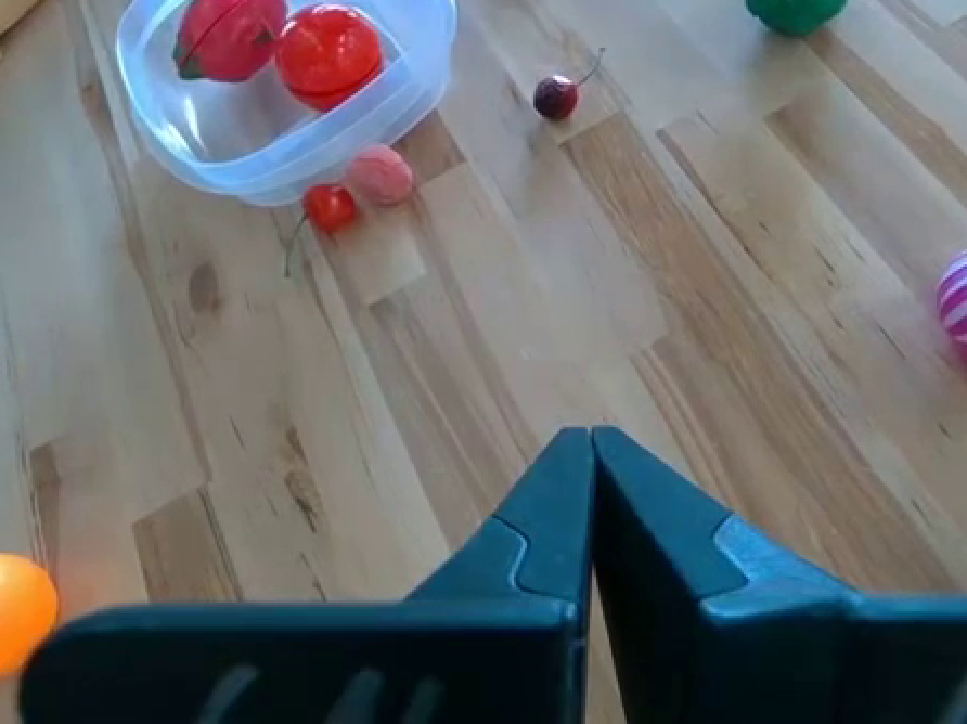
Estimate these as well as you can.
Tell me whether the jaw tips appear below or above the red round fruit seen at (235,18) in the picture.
below

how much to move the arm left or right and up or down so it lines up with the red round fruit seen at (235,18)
0.170m left, then 0.085m up

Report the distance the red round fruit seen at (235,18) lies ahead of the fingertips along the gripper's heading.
0.327m

